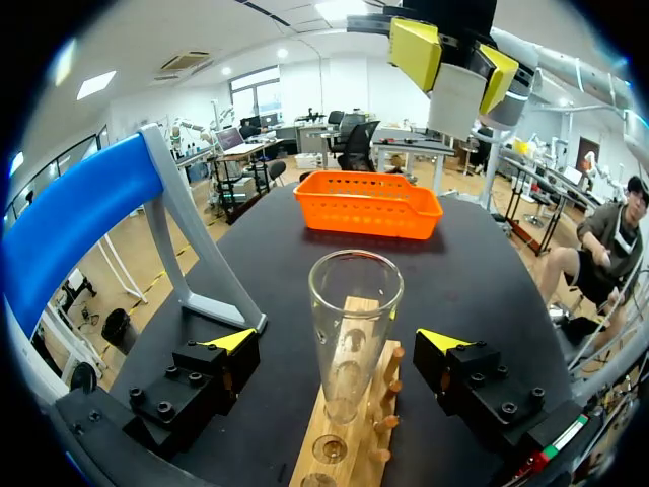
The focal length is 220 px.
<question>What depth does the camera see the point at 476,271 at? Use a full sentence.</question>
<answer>Seen from the camera, the point at 476,271 lies at a depth of 33.4 centimeters.</answer>
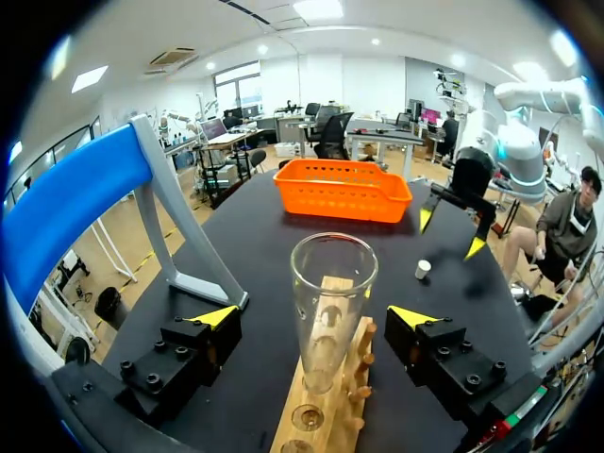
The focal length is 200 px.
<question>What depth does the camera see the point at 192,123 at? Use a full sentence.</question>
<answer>Seen from the camera, the point at 192,123 lies at a depth of 189.9 centimeters.</answer>
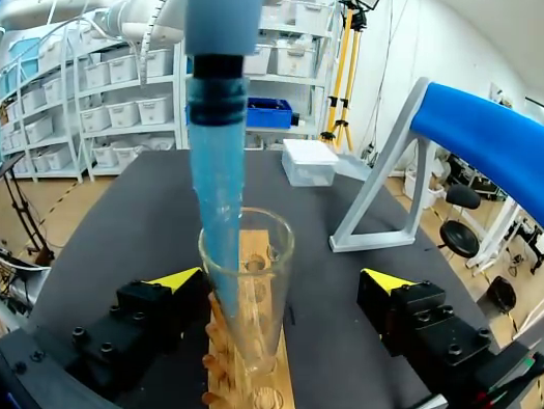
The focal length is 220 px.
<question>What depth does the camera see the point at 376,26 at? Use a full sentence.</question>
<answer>Seen from the camera, the point at 376,26 lies at a depth of 157.0 centimeters.</answer>
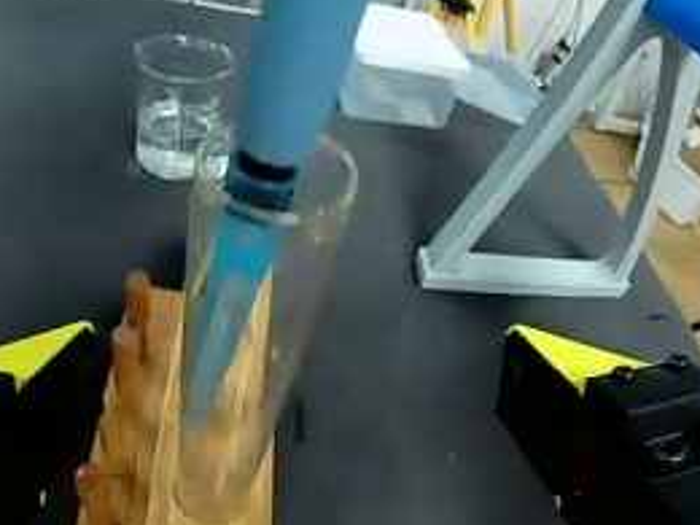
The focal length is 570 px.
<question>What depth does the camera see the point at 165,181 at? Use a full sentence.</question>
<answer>Seen from the camera, the point at 165,181 lies at a depth of 37.1 centimeters.</answer>
